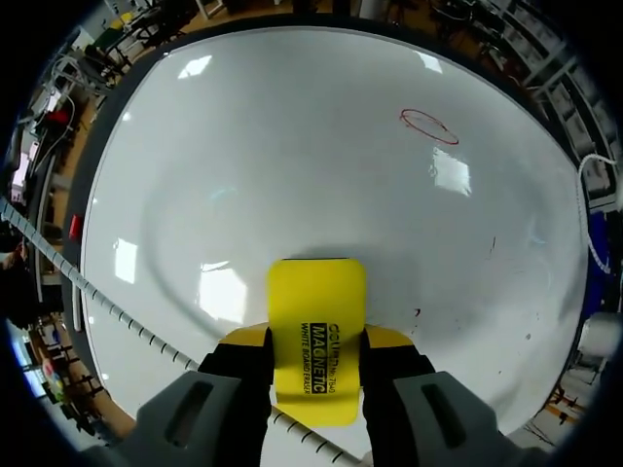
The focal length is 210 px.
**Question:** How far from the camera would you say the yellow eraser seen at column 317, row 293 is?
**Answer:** 94 mm

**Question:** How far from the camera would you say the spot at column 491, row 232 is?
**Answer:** 126 mm

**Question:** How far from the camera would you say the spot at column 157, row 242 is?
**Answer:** 129 mm

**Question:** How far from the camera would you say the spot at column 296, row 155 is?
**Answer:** 133 mm

